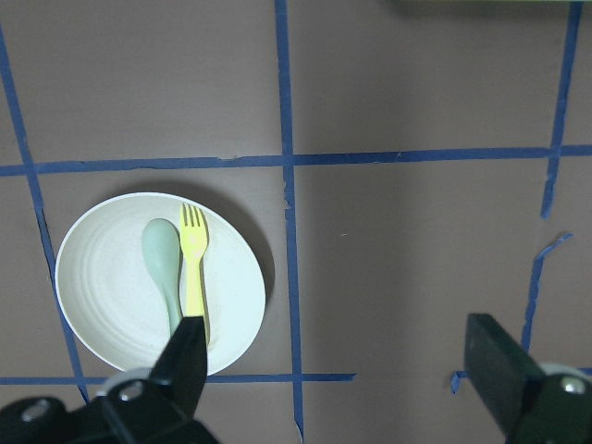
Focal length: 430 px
gripper lateral delta to the plate at (102, 278) ... left: 22 cm
the plate at (102, 278) forward distance from tips along the gripper's pointing direction ... 26 cm
